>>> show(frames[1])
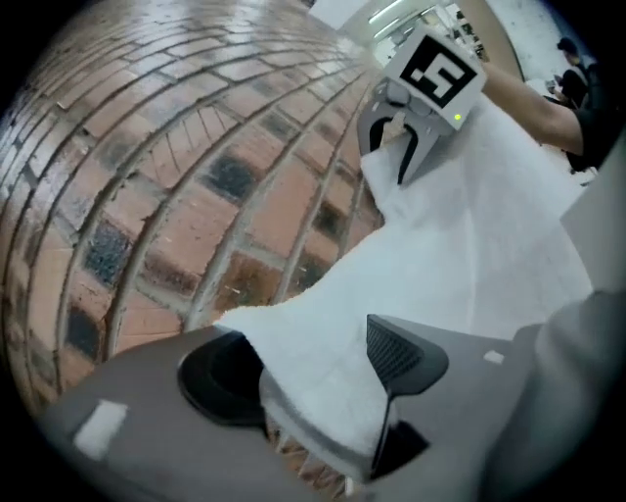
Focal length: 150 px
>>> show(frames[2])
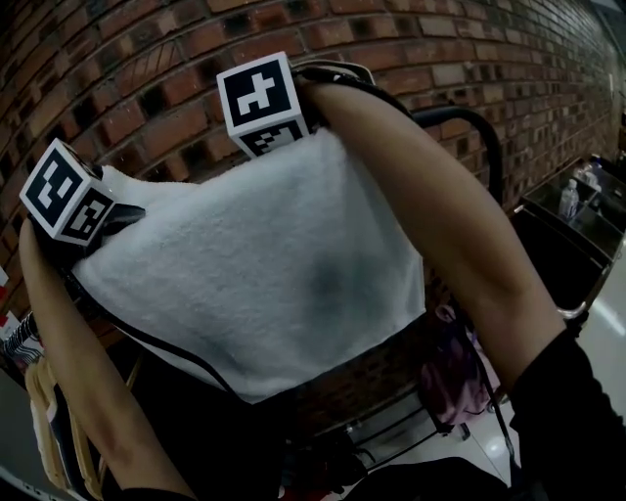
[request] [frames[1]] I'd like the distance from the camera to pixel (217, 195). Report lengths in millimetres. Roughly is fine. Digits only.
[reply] 107
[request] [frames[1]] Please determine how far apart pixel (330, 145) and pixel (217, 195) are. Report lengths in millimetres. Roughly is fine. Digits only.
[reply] 184
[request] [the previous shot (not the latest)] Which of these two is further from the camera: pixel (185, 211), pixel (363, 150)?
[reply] pixel (363, 150)
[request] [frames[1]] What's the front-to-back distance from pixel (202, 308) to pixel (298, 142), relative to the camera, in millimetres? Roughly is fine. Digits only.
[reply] 72
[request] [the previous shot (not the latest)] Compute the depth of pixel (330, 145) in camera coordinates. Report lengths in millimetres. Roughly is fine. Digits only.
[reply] 200
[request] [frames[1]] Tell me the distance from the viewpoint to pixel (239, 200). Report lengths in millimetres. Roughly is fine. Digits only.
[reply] 119
